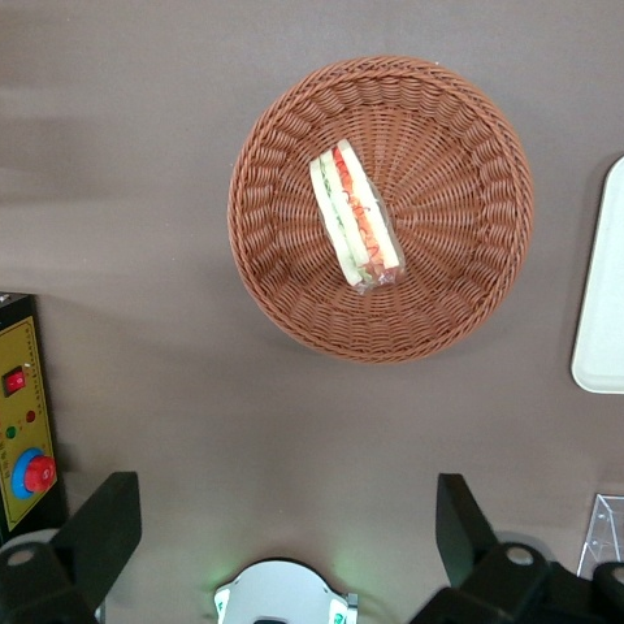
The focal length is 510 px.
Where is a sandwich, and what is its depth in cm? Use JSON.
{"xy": [354, 219], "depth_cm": 44.3}
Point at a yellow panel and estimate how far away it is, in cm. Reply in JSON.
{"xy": [8, 416], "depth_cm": 56.2}
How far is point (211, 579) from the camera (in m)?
0.719
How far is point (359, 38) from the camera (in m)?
0.486
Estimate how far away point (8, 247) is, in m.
0.579
